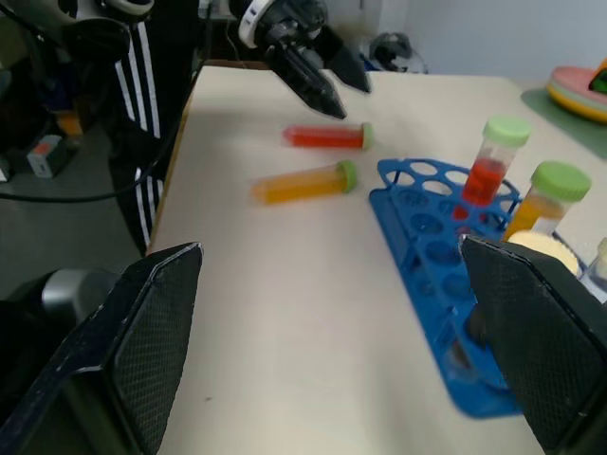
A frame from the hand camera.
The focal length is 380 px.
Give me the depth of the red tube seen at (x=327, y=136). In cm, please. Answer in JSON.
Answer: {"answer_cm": 46.5}
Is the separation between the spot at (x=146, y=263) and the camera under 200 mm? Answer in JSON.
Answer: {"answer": true}
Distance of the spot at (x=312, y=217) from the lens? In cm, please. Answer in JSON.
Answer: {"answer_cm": 38.1}
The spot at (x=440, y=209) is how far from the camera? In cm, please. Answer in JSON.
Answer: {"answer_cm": 34.6}
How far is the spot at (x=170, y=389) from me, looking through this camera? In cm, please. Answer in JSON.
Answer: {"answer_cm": 7.4}
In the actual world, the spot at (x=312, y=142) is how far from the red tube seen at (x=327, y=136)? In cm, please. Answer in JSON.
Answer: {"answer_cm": 2.0}
